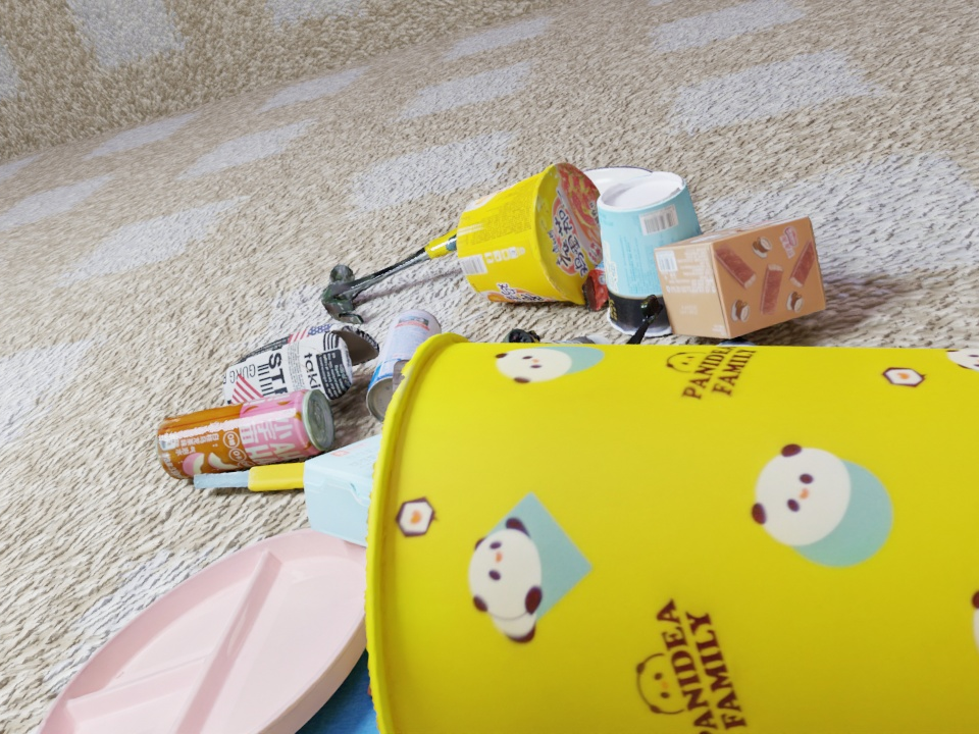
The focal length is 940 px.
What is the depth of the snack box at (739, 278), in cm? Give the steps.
Edge pixels: (663, 297), (820, 266)
Actual size: about 13.1 cm
Size in the image = sqrt((820 - 663)^2 + (297 - 266)^2) = 160 px
Distance from the camera = focal length * actual size / size in the image = 940 * 13.1 / 160 = 77.0 cm
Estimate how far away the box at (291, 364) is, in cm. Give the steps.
Edge pixels: (230, 366), (374, 358)
Actual size: about 13.6 cm
Size in the image = sqrt((374 - 230)^2 + (366 - 358)^2) = 144 px
Distance from the camera = focal length * actual size / size in the image = 940 * 13.6 / 144 = 88.8 cm
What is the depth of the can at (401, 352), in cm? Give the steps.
Edge pixels: (431, 313), (369, 411)
Actual size: about 10.6 cm
Size in the image = sqrt((431 - 369)^2 + (411 - 313)^2) = 116 px
Distance from the camera = focal length * actual size / size in the image = 940 * 10.6 / 116 = 85.9 cm
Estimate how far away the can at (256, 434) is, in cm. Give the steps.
Edge pixels: (158, 453), (333, 418)
Actual size: about 15.6 cm
Size in the image = sqrt((333 - 158)^2 + (453 - 418)^2) = 178 px
Distance from the camera = focal length * actual size / size in the image = 940 * 15.6 / 178 = 82.4 cm
